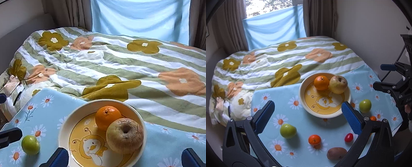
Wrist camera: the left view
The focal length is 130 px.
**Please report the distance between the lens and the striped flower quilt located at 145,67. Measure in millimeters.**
789 millimeters

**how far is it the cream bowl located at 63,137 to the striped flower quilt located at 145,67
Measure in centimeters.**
65.5 centimeters

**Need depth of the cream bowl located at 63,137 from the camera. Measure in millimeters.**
286 millimeters

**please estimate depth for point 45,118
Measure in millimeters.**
378 millimeters

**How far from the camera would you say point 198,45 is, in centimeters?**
106.0 centimeters

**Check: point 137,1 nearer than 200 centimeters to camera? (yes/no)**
yes

